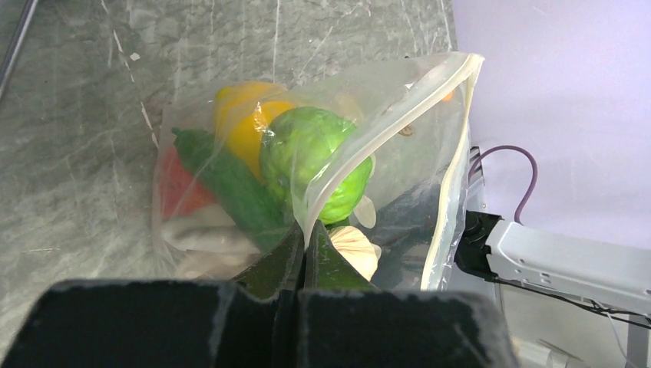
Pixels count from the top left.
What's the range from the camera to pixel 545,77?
Its depth is about 58.0 cm.
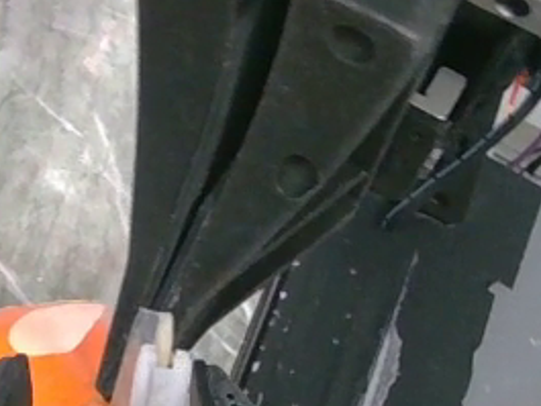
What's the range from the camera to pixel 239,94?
Its depth is about 16.2 cm.
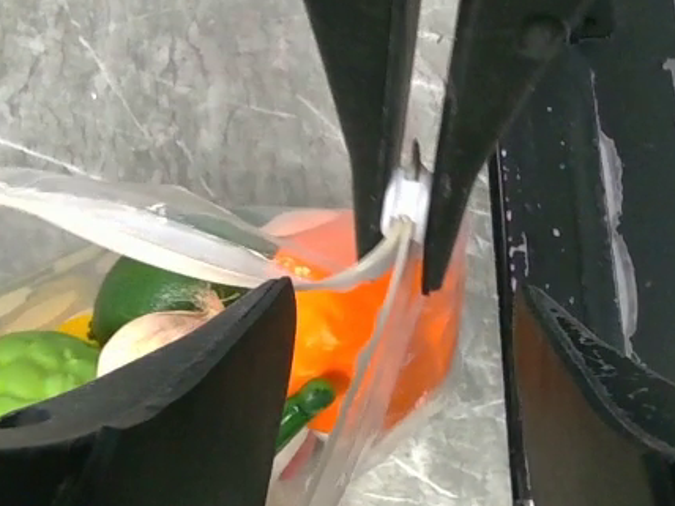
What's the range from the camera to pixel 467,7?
Its depth is about 10.7 cm.
